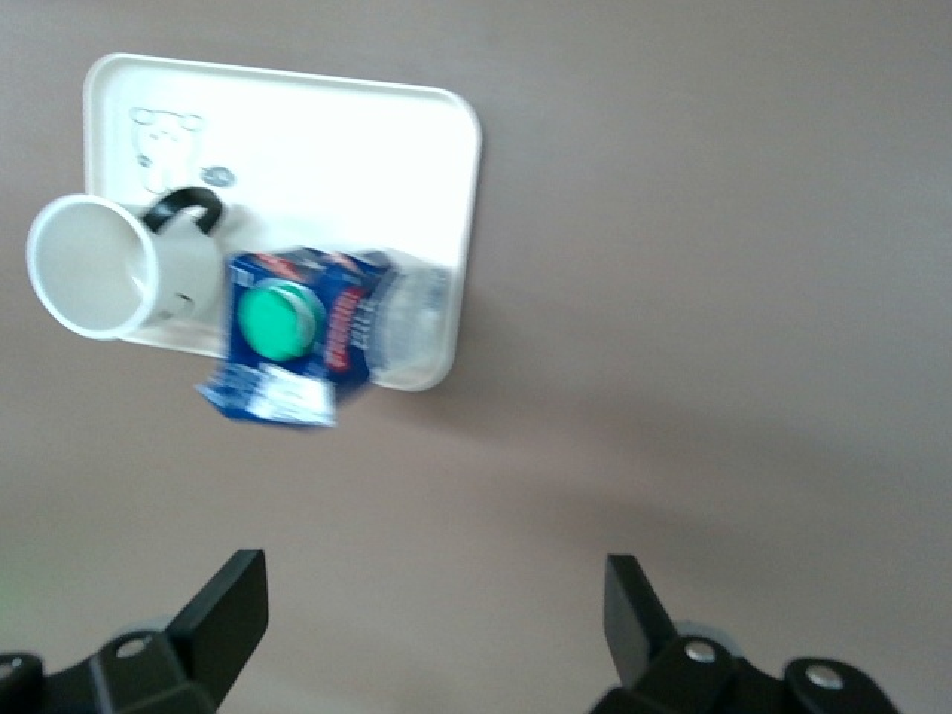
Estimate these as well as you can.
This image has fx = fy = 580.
<question>To get the cup over to the tray seen at (319, 162), would it have to go right or left in the image?</question>
<answer>Right</answer>
<question>In the wrist camera image, does the green cap seen at (278, 316) need to be moved right or left to be at the cup?</question>
<answer>Left</answer>
<question>Robot gripper fingers open to 1 cm: is the green cap seen at (278, 316) narrow enough to fit between them? (yes/no)</question>
<answer>No</answer>
<question>If the robot picked up the green cap seen at (278, 316) and carried it to the tray seen at (319, 162), would that object end up farther from the camera or closer to it than where it started?</question>
<answer>Farther</answer>
<question>From the camera's viewpoint, does the cup sit closer or farther than the green cap seen at (278, 316)?</question>
<answer>Farther</answer>
